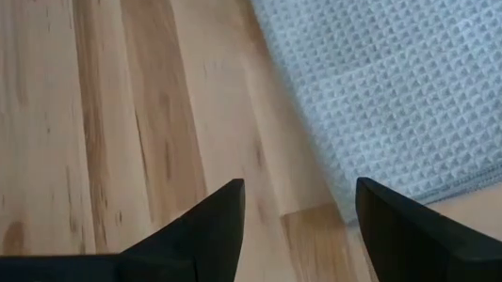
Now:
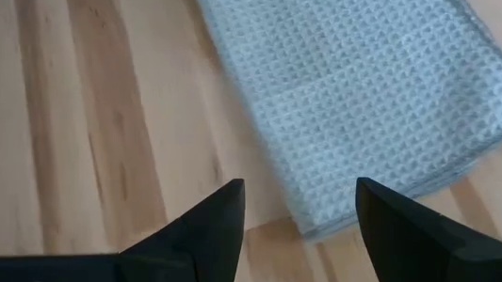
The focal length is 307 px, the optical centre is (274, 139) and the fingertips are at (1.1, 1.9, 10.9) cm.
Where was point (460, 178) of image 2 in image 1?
out of view
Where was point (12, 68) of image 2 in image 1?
[67, 46]
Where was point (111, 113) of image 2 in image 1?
[157, 93]
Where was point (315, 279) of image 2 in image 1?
[356, 268]
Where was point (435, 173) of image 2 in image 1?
[490, 167]
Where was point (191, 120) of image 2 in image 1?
[235, 103]
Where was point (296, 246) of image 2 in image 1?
[338, 234]
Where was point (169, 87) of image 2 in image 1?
[214, 70]
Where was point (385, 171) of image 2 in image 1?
[435, 163]
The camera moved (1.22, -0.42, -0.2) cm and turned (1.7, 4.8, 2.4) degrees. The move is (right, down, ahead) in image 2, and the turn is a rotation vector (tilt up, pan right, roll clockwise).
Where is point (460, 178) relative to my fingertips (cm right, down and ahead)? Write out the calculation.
Same point in image 1: out of view, so can't triangulate
Depth ≈ 18.9 cm
Right of the camera = (x - centre x) * depth / focal length = (460 - 274) * 18.9 / 307 = 11.5 cm
Down from the camera = (y - centre y) * depth / focal length = (178 - 139) * 18.9 / 307 = 2.4 cm
Offset = (right, down, depth) - fingertips = (11.5, 2.4, 18.9) - (1.1, 1.9, 10.9) = (10.4, 0.5, 8.0) cm
Is that point where the fingertips would close? no
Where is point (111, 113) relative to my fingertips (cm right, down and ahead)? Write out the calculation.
Same point in image 1: (157, 93)
Lens distortion: small, but the shift is too small to rely on once the turn is undone
Depth ≈ 22.0 cm
Right of the camera = (x - centre x) * depth / focal length = (111 - 274) * 22.0 / 307 = -11.7 cm
Down from the camera = (y - centre y) * depth / focal length = (113 - 139) * 22.0 / 307 = -1.9 cm
Offset = (right, down, depth) - fingertips = (-11.7, -1.9, 22.0) - (1.1, 1.9, 10.9) = (-12.8, -3.8, 11.1) cm
Is that point where the fingertips would close? no
